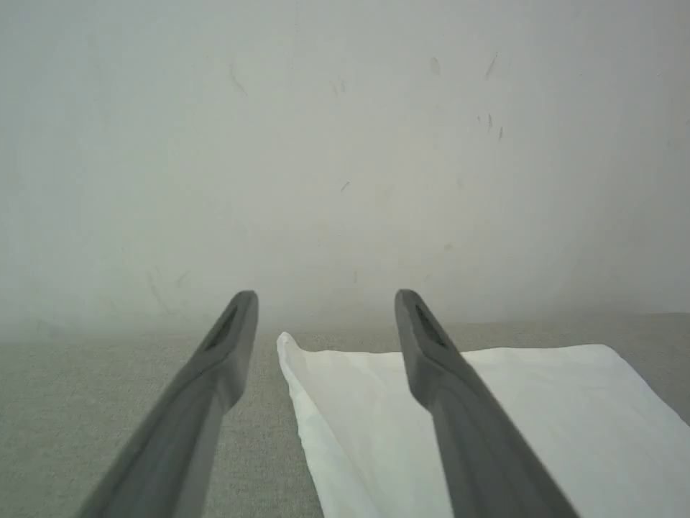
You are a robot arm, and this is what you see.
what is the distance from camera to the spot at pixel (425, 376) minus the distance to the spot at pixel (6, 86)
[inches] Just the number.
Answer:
-8.4
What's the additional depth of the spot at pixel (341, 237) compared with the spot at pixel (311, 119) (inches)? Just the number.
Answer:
3.3
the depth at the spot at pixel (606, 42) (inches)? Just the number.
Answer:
14.6
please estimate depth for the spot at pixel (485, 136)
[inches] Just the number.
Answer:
15.8
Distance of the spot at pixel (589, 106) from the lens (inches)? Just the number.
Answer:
15.9
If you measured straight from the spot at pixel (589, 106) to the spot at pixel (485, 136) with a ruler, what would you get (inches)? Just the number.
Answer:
5.1
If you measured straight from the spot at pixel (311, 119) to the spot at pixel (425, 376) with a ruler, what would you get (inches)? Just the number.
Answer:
12.9
